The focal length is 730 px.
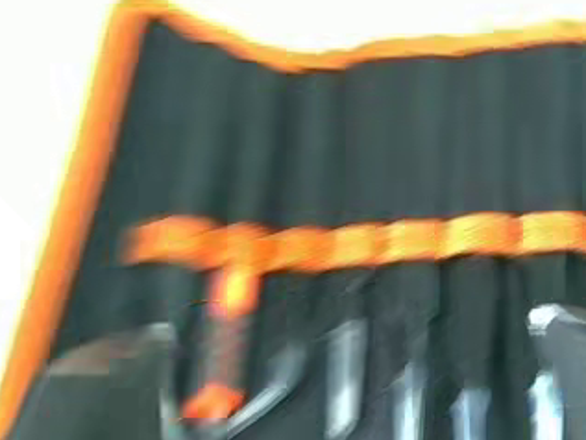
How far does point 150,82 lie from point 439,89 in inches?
3.22

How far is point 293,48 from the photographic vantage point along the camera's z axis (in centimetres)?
21.5

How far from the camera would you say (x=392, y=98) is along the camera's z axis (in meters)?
0.200

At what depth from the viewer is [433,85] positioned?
0.199m

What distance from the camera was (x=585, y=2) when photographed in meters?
0.204

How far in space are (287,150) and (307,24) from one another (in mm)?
45

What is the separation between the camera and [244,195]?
0.617 feet

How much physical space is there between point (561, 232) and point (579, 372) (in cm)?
6.4

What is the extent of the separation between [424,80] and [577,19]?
44 mm

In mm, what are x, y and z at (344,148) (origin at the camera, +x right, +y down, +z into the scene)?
(14, -19, 196)

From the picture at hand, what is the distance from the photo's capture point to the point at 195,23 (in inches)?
8.82

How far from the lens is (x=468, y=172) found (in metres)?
0.175

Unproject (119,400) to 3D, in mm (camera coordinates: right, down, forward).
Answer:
(-17, 18, 70)

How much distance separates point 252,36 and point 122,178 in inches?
2.39

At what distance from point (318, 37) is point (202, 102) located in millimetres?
40

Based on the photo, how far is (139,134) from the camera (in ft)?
0.668

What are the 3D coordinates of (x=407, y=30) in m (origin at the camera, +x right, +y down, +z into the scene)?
(0.032, -0.053, 0.211)

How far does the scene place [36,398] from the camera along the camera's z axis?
0.224 ft
